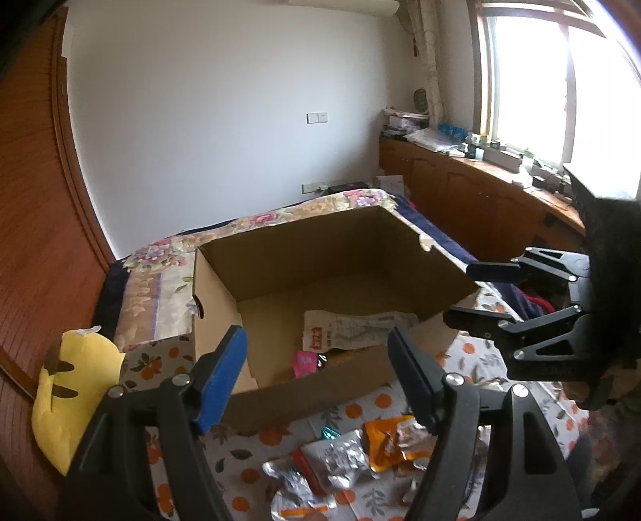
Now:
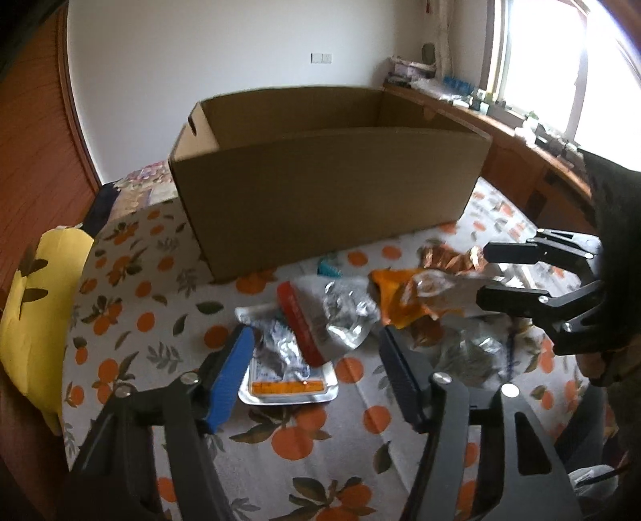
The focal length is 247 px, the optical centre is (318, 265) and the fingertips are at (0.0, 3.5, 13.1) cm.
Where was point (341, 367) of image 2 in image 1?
[339, 495]
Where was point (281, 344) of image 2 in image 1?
[298, 487]
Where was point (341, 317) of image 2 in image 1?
[338, 471]
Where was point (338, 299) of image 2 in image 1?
[336, 459]
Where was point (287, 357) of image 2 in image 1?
[302, 495]
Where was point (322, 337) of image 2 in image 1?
[325, 483]
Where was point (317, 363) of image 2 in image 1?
[322, 495]
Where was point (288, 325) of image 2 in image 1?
[301, 474]
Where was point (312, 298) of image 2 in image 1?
[317, 459]
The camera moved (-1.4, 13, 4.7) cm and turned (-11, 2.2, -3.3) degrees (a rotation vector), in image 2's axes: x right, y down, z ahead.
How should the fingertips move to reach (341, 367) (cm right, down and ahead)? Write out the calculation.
In image 1: (339, 495)
Lens distortion: too large to triangulate
Depth by eye ≈ 16.7 cm
Right of the camera ≈ 1.7 cm
Down from the camera ≈ 7.4 cm
From the fingertips = (right, down, depth) - fingertips = (1.7, 7.4, 16.7) - (0.0, 3.5, 13.1) = (1.7, 3.9, 3.6) cm
Would closing now pinch that exact spot? no
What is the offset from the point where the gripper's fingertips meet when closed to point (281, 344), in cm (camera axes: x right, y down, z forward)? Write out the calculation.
In image 1: (298, 487)
Lens distortion: too large to triangulate
Depth by eye ≈ 16.0 cm
Right of the camera ≈ -2.5 cm
Down from the camera ≈ 5.4 cm
From the fingertips = (right, down, depth) - fingertips = (-2.5, 5.4, 16.0) - (0.0, 3.5, 13.1) = (-2.5, 1.9, 2.9) cm
Would closing now pinch that exact spot? no
